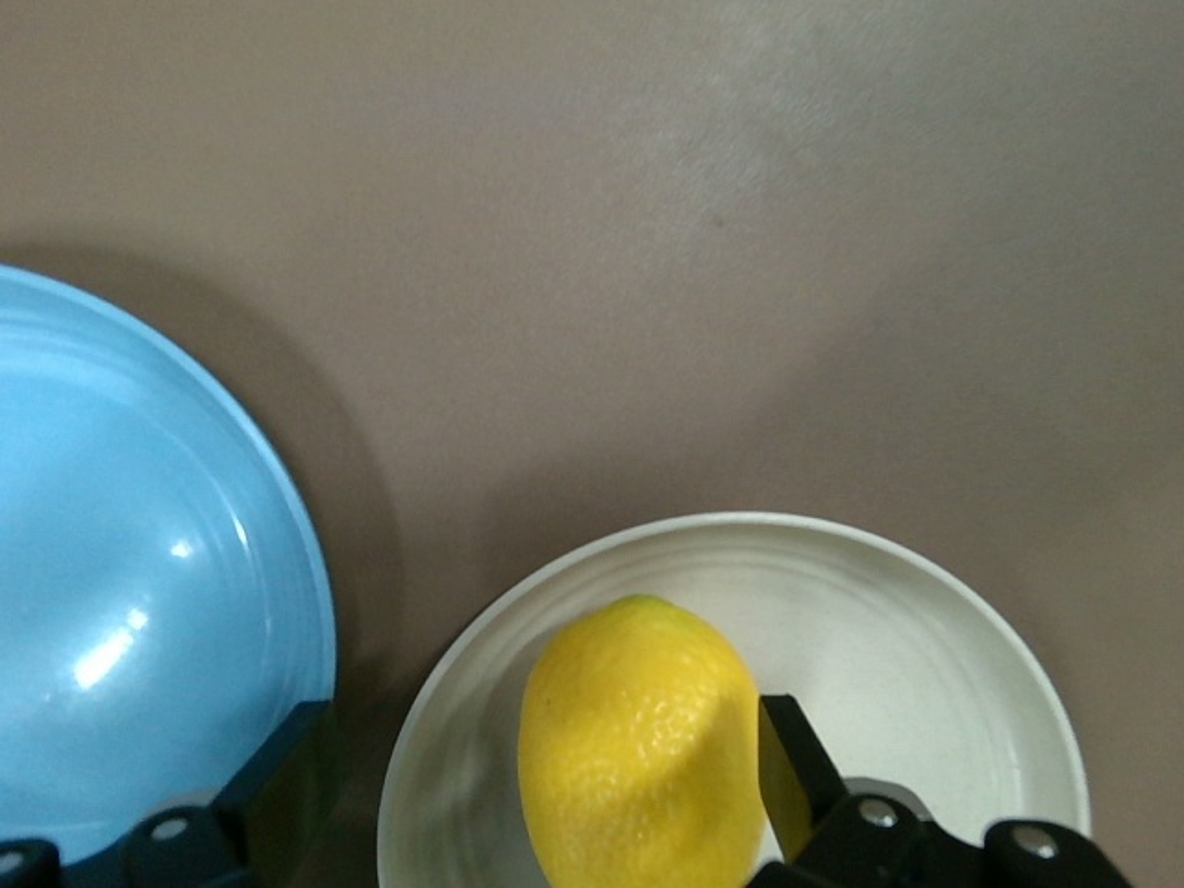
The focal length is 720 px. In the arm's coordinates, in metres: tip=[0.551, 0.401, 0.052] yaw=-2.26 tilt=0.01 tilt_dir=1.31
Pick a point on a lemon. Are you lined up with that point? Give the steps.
Lemon: pixel (639, 750)
Spot straight below the gripper: (549, 707)
Gap right in the image ≈ 0.020 m
Gap up in the image ≈ -0.005 m
Image right, in the arm's axes = (cos(yaw), sin(yaw)) = (cos(-2.26), sin(-2.26)) = (-0.636, -0.772)
Image up, in the arm's axes = (-sin(yaw), cos(yaw)) = (0.772, -0.636)
Move = gap right × image right + gap up × image up = 0.020 × (-0.636, -0.772) + (-0.005) × (0.772, -0.636) = (-0.017, -0.012) m
Target = tip + move = (0.551, 0.401) + (-0.017, -0.012) = (0.534, 0.389) m
Length of the move = √((-0.017)² + (-0.012)²) = 0.021 m
Lined up (within 0.02 m)? 0.021 ≥ 0.02, so no
